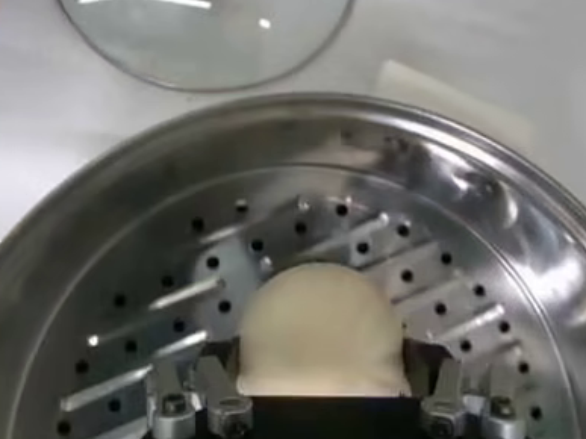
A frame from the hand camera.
Distance, the point at (259, 374) to the smooth cream-white dough bun at pixel (315, 330)?
(A) 6.9 centimetres
(B) 3.3 centimetres
(C) 4.8 centimetres
(D) 10.1 centimetres
B
Tell me the distance from the viewpoint to the smooth cream-white dough bun at pixel (315, 330).
(A) 22.7 centimetres
(B) 12.0 centimetres
(C) 6.4 centimetres
A
Checking: how far is the point at (511, 47) from my camera right now?
(A) 47.1 centimetres
(B) 95.4 centimetres
A
